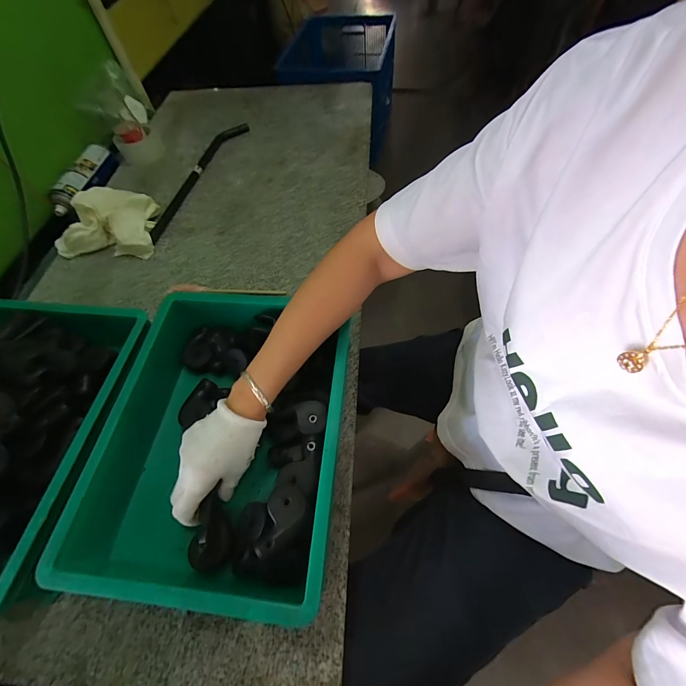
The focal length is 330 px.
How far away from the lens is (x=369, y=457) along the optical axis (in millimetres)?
1108

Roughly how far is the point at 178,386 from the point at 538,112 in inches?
19.53

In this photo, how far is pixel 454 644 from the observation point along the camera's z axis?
36.8cm

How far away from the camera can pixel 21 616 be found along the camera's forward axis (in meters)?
0.350

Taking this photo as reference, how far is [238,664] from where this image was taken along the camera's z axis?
32.1cm

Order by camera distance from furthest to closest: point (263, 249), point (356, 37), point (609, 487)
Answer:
point (356, 37), point (263, 249), point (609, 487)

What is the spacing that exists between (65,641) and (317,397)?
0.354 meters

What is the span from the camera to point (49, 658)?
0.328m

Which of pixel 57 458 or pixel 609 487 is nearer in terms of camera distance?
pixel 609 487

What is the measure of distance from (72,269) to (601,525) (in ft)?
2.749

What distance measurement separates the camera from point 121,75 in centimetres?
82.4

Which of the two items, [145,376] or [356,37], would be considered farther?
[356,37]

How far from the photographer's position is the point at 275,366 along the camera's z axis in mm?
361

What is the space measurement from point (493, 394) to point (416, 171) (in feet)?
5.879

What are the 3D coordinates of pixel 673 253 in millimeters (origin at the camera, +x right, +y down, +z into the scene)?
(191, -52, 190)

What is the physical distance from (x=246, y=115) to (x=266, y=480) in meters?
0.872

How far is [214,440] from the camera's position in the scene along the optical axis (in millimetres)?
340

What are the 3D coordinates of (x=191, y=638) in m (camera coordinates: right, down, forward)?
(-0.153, 0.300, 0.333)

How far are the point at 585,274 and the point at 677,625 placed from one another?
23.9 centimetres

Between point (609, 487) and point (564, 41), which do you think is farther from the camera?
point (564, 41)

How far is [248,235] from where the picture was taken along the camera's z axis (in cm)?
62.9

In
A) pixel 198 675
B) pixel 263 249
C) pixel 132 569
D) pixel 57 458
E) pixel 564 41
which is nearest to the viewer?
pixel 198 675

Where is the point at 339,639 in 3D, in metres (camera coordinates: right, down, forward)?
(-0.004, 0.296, 0.327)
